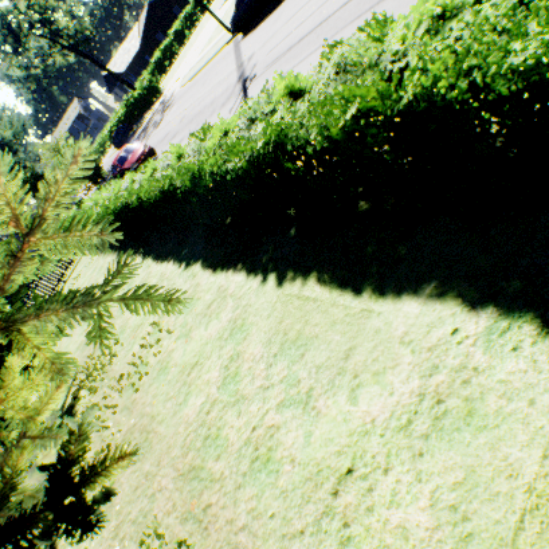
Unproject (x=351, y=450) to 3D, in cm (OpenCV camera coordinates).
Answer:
(72, 168, 414)

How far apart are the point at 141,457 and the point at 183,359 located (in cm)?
179

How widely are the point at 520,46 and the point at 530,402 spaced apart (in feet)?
7.90

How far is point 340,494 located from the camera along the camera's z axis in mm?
3981

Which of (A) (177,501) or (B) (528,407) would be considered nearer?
(B) (528,407)

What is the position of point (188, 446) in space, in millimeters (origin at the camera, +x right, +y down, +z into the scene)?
(-1285, 2543, 6289)

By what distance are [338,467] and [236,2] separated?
22.2 metres

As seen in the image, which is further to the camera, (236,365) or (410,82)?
(236,365)

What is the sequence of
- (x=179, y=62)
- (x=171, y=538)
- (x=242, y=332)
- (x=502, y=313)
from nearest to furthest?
(x=502, y=313), (x=171, y=538), (x=242, y=332), (x=179, y=62)

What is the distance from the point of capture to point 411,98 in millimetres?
3362

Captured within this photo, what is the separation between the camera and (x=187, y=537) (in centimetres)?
526

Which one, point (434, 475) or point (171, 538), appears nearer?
point (434, 475)

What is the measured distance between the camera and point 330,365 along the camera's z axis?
493 centimetres

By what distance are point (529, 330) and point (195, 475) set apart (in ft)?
14.7

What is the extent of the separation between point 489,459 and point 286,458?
2.17m

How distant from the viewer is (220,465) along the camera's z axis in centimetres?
550

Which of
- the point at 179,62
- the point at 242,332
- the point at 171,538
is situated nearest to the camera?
the point at 171,538

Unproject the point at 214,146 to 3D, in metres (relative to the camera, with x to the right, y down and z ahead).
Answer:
(-1.04, -2.16, 7.25)

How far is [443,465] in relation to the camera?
11.3 feet

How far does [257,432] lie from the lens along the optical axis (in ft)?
17.4

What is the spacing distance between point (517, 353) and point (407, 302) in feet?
4.12

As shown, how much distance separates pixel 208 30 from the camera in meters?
39.9

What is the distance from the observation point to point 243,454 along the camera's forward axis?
527 cm
